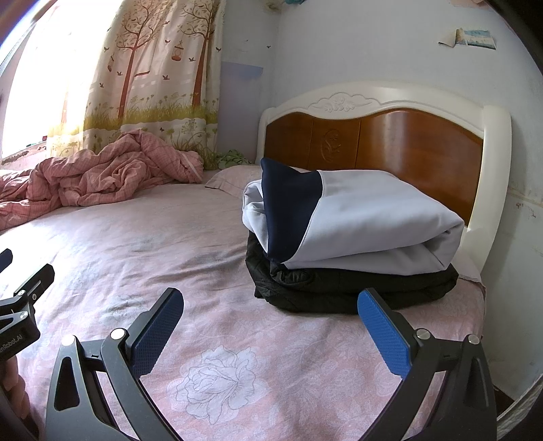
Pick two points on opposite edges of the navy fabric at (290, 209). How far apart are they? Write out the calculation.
Actual span ≈ 5.6 cm
Endpoints: (265, 211), (314, 209)
Span in the image = √((314 - 265)² + (211 - 209)²) = 49 px
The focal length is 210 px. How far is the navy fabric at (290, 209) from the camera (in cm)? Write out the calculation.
Distance from the camera = focal length · actual span / span in the image = 210 · 5.6 / 49 = 24.0 cm
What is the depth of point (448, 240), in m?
0.187
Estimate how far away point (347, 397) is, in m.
0.125
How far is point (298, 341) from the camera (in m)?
0.189
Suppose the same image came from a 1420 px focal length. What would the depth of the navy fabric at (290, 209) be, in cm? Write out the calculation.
Distance from the camera = focal length · actual span / span in the image = 1420 · 5.6 / 49 = 162.3 cm
